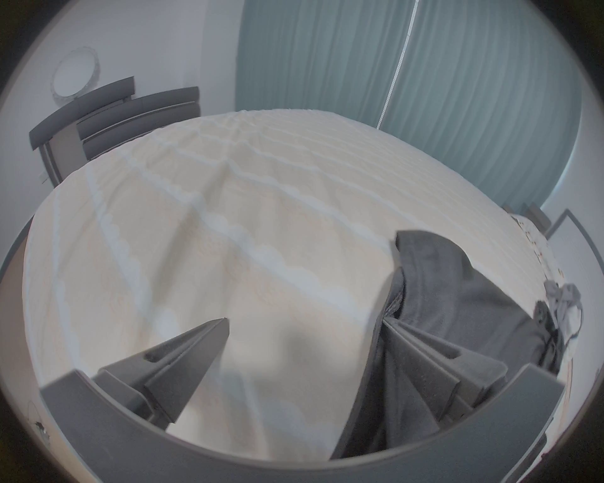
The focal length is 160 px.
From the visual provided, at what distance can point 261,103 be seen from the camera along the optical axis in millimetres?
1436

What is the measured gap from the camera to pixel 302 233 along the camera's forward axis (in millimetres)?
135

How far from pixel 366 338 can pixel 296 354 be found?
0.148 feet

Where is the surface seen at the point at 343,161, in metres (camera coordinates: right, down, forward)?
(0.074, -0.143, 0.271)

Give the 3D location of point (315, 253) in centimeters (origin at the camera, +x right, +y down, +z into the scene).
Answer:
(1.1, 0.9, 12.5)

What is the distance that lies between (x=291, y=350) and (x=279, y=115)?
666 millimetres

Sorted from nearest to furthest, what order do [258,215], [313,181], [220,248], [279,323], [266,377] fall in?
[266,377]
[279,323]
[220,248]
[258,215]
[313,181]

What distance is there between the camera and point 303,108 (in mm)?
1282

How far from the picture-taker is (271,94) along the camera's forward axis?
51.94 inches

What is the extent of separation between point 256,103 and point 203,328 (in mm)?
2163

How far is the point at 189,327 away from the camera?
74 mm

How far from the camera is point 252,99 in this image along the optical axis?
1442 millimetres

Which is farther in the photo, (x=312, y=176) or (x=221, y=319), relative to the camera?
(x=312, y=176)

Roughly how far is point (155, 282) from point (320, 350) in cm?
11.1

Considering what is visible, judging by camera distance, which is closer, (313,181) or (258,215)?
(258,215)

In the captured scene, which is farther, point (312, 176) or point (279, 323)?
point (312, 176)

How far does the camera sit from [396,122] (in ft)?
3.207

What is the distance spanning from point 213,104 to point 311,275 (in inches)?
86.99

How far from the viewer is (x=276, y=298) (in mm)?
97

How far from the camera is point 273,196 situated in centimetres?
16.0

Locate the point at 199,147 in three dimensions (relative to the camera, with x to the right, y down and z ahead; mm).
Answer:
(-171, -158, 223)

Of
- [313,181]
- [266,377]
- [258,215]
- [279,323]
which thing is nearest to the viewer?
[266,377]

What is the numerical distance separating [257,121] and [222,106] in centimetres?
179.6
